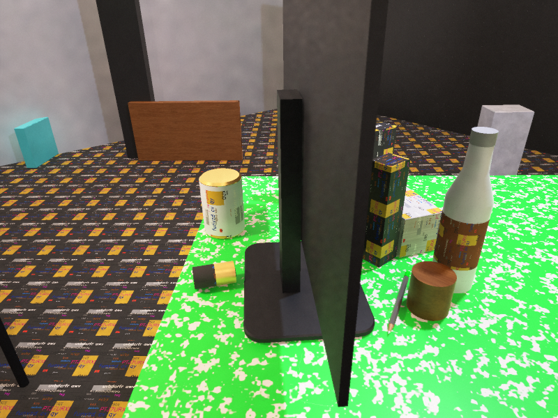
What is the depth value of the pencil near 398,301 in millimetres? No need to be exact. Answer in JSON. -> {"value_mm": 543}
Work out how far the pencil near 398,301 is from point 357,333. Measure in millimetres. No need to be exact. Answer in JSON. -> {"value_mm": 89}
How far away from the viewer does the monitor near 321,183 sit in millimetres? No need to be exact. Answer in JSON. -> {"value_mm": 343}
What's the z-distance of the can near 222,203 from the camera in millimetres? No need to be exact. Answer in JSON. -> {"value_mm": 670}
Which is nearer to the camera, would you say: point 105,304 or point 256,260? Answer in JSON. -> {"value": "point 256,260"}
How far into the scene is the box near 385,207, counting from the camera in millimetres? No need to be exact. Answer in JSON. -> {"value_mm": 576}
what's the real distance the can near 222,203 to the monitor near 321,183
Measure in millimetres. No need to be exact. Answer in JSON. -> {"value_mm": 353}
